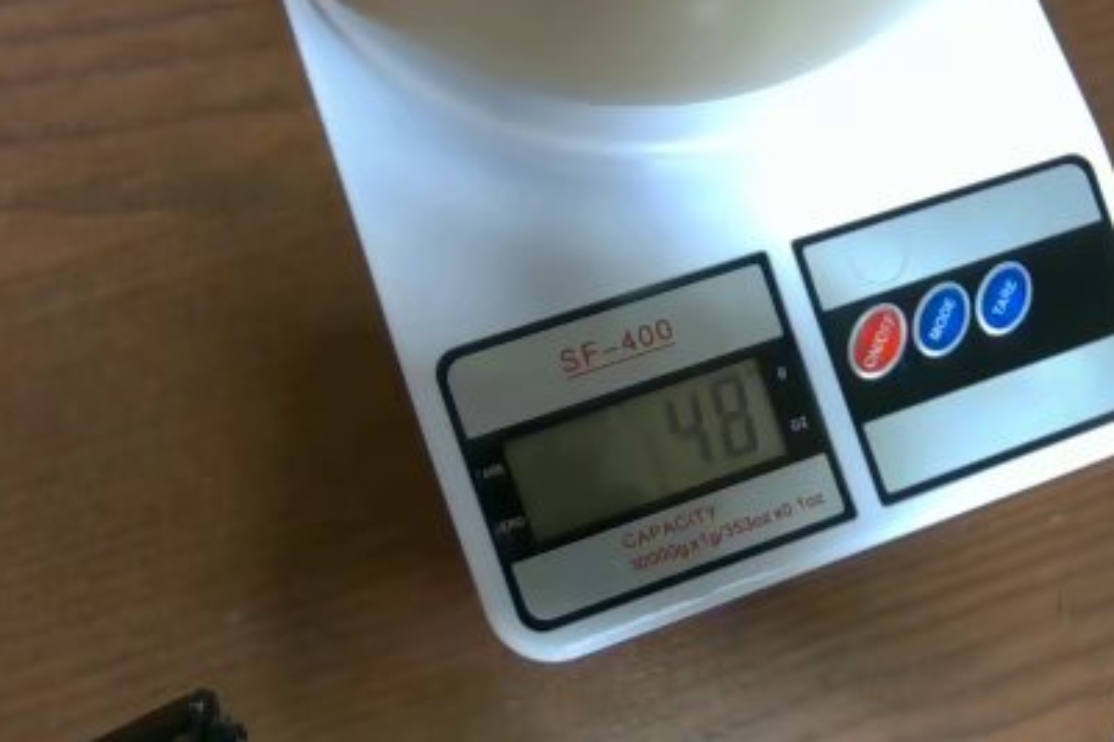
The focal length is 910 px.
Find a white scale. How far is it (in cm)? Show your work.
Pixel: (773, 307)
Opposite edges: (386, 321), (1077, 91)
Apparent size = √((1077 − 386)² + (321 − 91)²) = 728 px
Physical size ≈ 14.7 cm
Distance = focal length × physical size ÷ apparent size = 910 × 14.7 ÷ 728 = 18.4 cm
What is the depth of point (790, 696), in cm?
18.4
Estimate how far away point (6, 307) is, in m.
0.182
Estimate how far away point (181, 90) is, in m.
0.194
